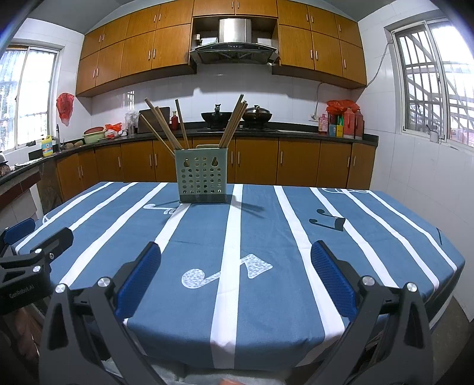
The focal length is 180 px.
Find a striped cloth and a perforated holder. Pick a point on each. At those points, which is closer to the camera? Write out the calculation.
Striped cloth: pixel (236, 294), depth ≈ 20.7 cm
Perforated holder: pixel (201, 167), depth ≈ 43.6 cm
Compare the depths: 20.7 < 43.6
Answer: striped cloth
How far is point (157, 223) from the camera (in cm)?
36.7
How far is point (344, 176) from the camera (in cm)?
163.2
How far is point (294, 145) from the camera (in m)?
1.528
